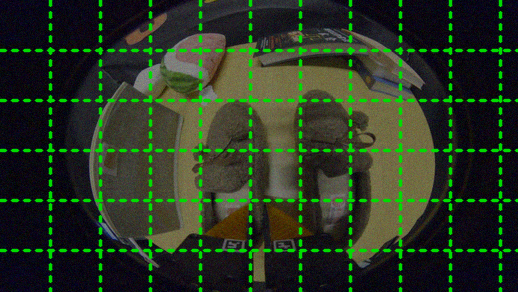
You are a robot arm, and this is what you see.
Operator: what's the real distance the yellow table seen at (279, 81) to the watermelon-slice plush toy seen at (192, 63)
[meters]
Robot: about 0.186m
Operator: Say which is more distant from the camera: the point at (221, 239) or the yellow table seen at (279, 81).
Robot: the yellow table seen at (279, 81)
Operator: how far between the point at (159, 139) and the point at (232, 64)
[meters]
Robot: about 0.294m
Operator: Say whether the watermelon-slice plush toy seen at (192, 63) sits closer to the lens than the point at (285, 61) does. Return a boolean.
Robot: true
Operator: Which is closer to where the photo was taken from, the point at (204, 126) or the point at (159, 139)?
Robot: the point at (159, 139)
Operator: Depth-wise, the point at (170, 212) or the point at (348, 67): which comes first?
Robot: the point at (170, 212)
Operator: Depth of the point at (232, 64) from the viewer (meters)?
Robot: about 0.286m
